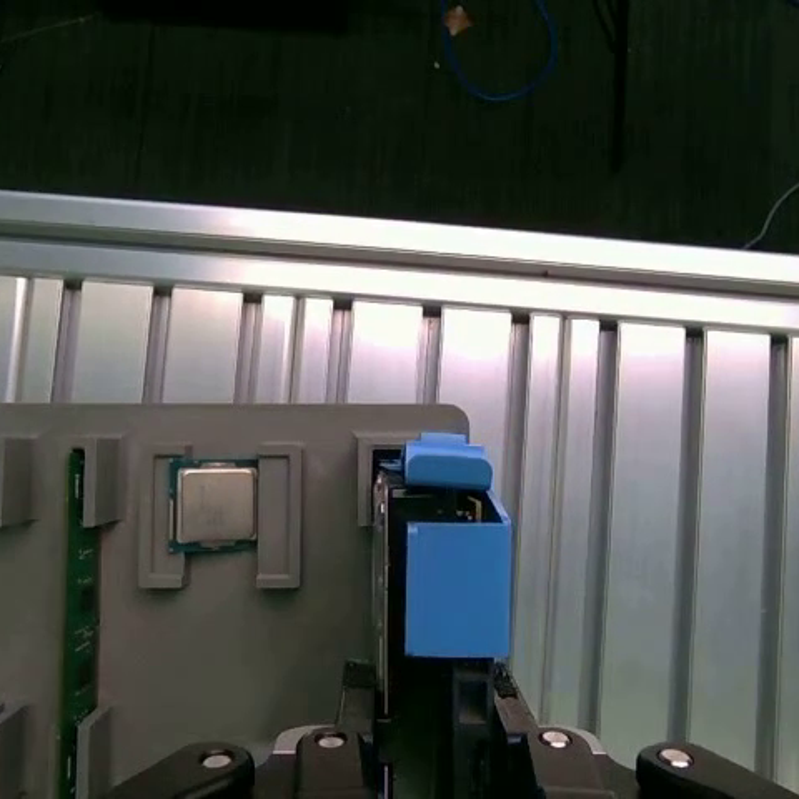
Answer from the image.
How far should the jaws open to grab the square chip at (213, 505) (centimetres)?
About 3 cm.
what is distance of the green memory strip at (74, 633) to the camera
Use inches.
Somewhere near 10 in.
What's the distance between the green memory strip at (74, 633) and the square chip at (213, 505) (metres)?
Close to 0.07 m.
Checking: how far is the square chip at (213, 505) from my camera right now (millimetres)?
Roughly 263 mm from the viewpoint.
